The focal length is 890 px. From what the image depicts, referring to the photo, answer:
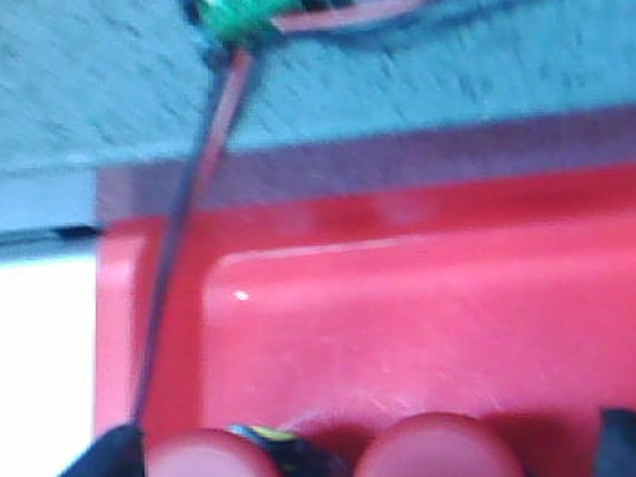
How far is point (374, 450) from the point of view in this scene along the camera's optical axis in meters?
0.192

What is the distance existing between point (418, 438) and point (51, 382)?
15.4 cm

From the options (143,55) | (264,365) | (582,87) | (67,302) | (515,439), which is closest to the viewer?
(582,87)

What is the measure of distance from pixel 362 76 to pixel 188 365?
12.3cm

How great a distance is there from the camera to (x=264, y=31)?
19.5cm

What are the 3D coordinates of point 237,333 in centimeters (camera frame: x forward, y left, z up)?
(28.6, 2.6, -3.0)

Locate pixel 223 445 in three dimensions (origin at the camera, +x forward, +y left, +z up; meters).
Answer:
(0.200, 0.021, -0.046)

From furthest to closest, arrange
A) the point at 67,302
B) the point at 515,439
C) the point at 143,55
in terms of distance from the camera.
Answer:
the point at 67,302, the point at 515,439, the point at 143,55

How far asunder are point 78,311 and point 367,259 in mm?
100

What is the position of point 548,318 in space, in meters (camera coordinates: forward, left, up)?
(0.265, -0.069, -0.024)

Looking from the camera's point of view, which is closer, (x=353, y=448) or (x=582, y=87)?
(x=582, y=87)

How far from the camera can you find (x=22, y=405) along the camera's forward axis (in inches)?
11.79

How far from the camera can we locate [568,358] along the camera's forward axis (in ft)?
0.855

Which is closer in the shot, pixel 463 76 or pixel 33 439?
pixel 463 76

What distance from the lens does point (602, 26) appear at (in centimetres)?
18.5

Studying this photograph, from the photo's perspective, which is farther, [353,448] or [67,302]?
[67,302]

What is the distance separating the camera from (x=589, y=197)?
10.19 inches

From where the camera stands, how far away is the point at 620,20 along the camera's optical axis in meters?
0.185

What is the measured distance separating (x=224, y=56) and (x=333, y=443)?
12.9 cm

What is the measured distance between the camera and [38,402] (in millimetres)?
299

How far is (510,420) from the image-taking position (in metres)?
0.261

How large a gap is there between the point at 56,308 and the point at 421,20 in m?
0.172

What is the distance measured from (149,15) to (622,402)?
0.167 metres
